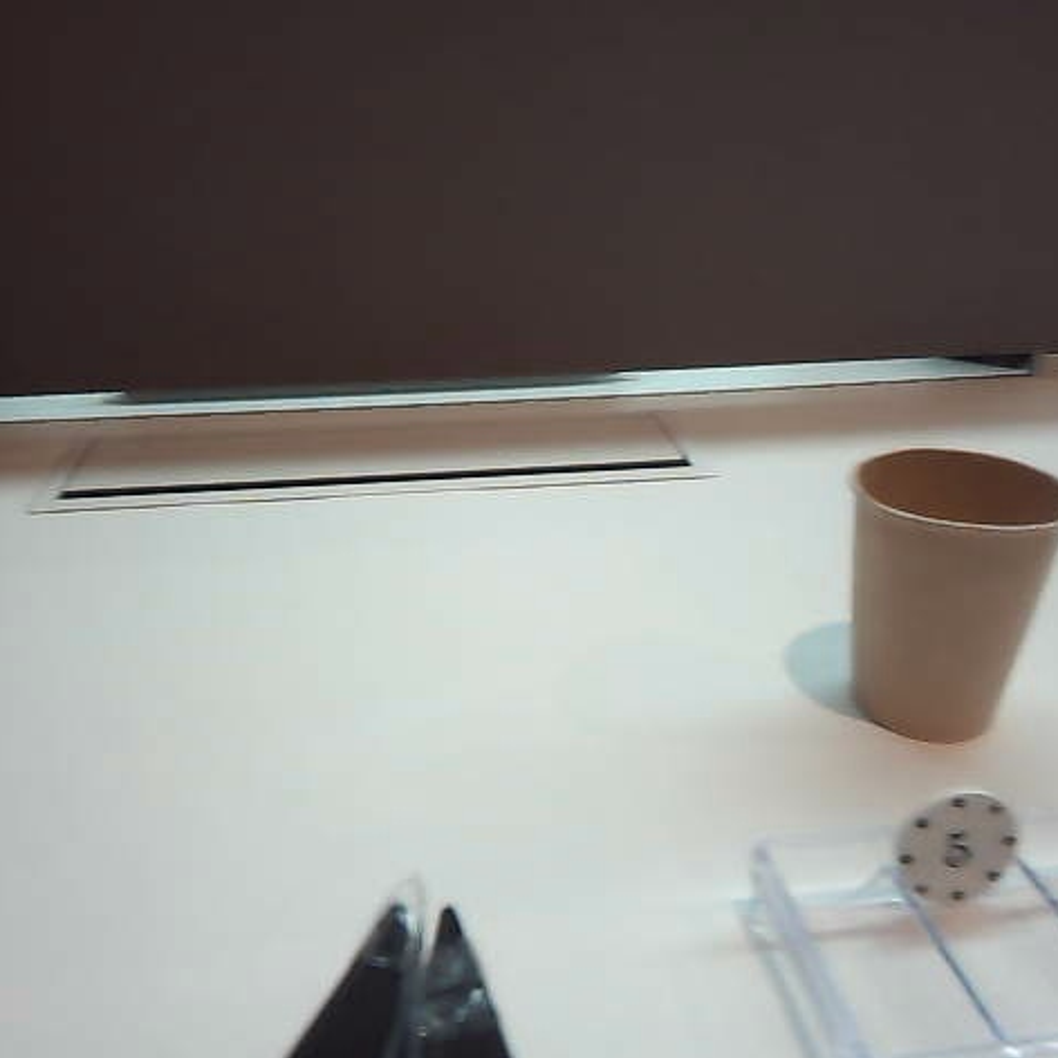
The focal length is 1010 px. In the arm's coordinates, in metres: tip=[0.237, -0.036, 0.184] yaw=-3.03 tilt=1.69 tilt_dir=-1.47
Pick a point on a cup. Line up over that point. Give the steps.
Cup: pixel (958, 592)
Going straight down, the gripper lands: below the image
Offset right in the image ≈ 0.150 m
Offset up in the image ≈ 0.233 m
Image right, in the arm's axes = (cos(yaw), sin(yaw)) = (cos(-3.03), sin(-3.03)) = (-0.994, -0.111)
Image up, in the arm's axes = (-sin(yaw), cos(yaw)) = (0.111, -0.994)
Move = offset right × image right + offset up × image up = 0.150 × (-0.994, -0.111) + 0.233 × (0.111, -0.994) = (-0.123, -0.248) m
Target = tip + move = (0.237, -0.036) + (-0.123, -0.248) = (0.114, -0.284) m
Distance to move = √((-0.123)² + (-0.248)²) = 0.277 m
Already lined up (within 0.02 m)? 0.277 ≥ 0.02, so no
